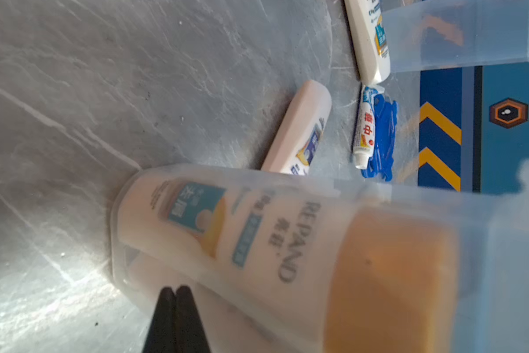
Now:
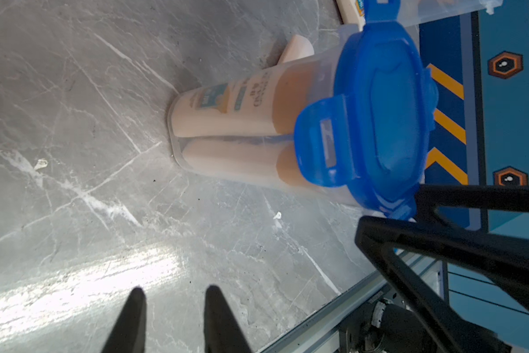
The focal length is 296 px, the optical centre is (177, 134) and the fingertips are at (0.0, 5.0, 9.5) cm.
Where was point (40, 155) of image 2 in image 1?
out of view
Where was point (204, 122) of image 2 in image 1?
[171, 250]
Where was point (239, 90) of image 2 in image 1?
[246, 219]
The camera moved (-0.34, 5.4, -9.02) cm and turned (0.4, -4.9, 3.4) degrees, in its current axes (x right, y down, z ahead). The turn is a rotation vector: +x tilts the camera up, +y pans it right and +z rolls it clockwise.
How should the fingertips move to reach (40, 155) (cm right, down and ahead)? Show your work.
Match in image 1: out of view, so can't triangulate
Estimated depth: about 18.7 cm
Right of the camera = (x - centre x) * depth / focal length = (40 - 177) * 18.7 / 296 = -8.7 cm
Down from the camera = (y - centre y) * depth / focal length = (155 - 134) * 18.7 / 296 = 1.3 cm
Offset = (right, down, depth) - fingertips = (-8.7, 1.3, 18.7) - (0.0, 5.0, 9.5) = (-8.7, -3.7, 9.2) cm
Between the fingers? no
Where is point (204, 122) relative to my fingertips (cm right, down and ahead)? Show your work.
Match in image 1: (171, 250)
Lens distortion: small
With the camera's turn undone = (171, 250) rotated by (-0.4, 4.9, -3.4) degrees = (203, 252)
Shift in y = 252 - 122 = 130 px
Pixels from centre = 252 - 134 = 118 px
Depth = (focal length * move down - pixels from centre * move ahead) / shift = (296 * 5.4 - 118 * (-9.02)) / 130 = (1598.4 - (-1064.36)) / 130 = 2662.76 / 130 = 20.5 cm
Right of the camera = (x - centre x) * depth / focal length = (204 - 177) * 20.5 / 296 = 1.9 cm
Down from the camera = (y - centre y) * depth / focal length = (122 - 134) * 20.5 / 296 = -0.8 cm
Offset = (right, down, depth) - fingertips = (1.9, -0.8, 20.5) - (0.0, 5.0, 9.5) = (1.9, -5.8, 11.0) cm
Between the fingers? no
